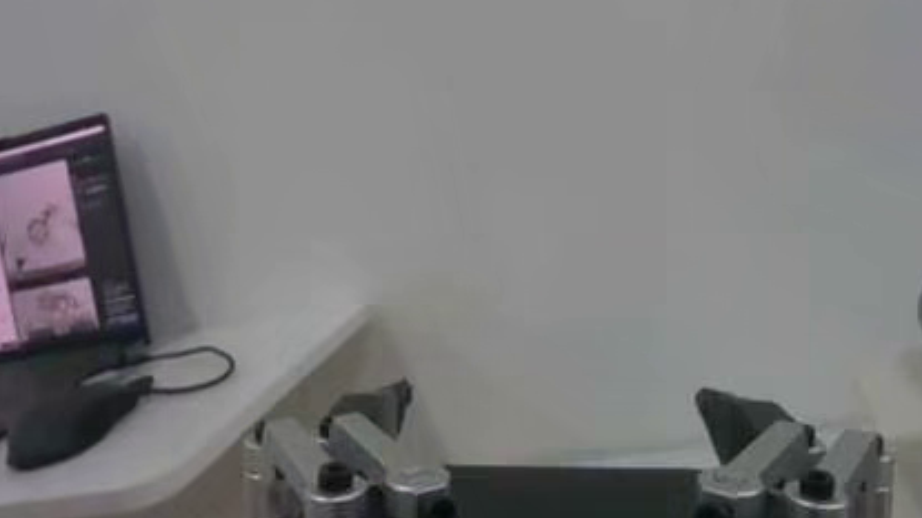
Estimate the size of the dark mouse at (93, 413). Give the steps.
Physical size ≈ 11.3 cm
Edges: (9, 449), (150, 390)
Size in the image = sqrt((150 - 9)^2 + (449 - 390)^2) = 153 px
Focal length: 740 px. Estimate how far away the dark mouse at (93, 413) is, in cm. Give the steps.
Distance from the camera = focal length * physical size / size in the image = 740 * 11.3 / 153 = 54.7 cm
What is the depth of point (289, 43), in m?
0.760
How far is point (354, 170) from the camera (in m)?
0.768
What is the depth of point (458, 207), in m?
0.751
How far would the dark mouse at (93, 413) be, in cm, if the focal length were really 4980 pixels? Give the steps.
Distance from the camera = focal length * physical size / size in the image = 4980 * 11.3 / 153 = 367.8 cm
